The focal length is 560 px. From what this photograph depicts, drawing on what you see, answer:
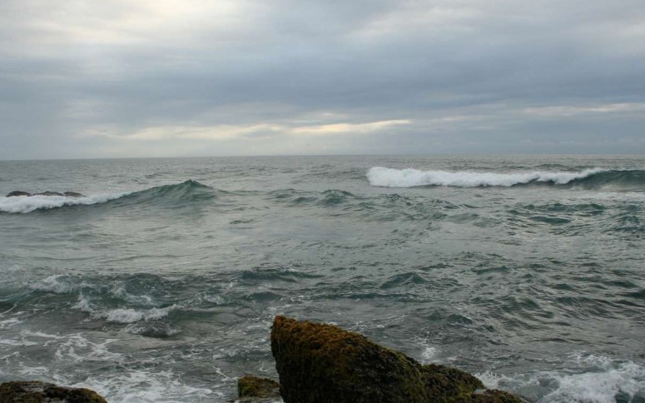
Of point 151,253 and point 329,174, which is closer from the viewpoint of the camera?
point 151,253

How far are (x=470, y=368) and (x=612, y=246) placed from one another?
33.5 ft

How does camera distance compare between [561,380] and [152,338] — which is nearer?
[561,380]

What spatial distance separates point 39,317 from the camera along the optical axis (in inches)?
381

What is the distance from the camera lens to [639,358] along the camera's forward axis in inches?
290

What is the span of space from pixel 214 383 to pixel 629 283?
883cm

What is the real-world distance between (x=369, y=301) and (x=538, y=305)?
3044 mm

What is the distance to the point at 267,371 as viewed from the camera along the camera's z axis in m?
7.39

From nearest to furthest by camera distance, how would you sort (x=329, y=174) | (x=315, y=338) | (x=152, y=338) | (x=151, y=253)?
(x=315, y=338), (x=152, y=338), (x=151, y=253), (x=329, y=174)

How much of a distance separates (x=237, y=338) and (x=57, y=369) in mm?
2504

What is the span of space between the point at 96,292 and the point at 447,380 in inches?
304

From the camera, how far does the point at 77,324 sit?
9360 millimetres

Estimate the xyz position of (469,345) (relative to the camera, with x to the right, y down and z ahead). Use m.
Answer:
(2.17, 2.13, 8.07)

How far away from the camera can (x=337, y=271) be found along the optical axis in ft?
41.4

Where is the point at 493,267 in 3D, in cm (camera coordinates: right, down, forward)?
(393, 153, 1273)

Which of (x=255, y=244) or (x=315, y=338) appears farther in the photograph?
(x=255, y=244)

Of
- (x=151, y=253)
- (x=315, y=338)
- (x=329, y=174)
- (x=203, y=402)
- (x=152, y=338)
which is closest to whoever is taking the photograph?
(x=315, y=338)

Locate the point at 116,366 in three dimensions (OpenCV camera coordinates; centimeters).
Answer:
(-276, 223, 750)

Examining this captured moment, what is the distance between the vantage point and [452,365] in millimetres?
7317

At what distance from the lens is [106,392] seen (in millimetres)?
6607

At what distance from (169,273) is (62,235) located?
850 centimetres

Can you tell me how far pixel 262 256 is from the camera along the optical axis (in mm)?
14507

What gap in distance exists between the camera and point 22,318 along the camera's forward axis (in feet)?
31.6
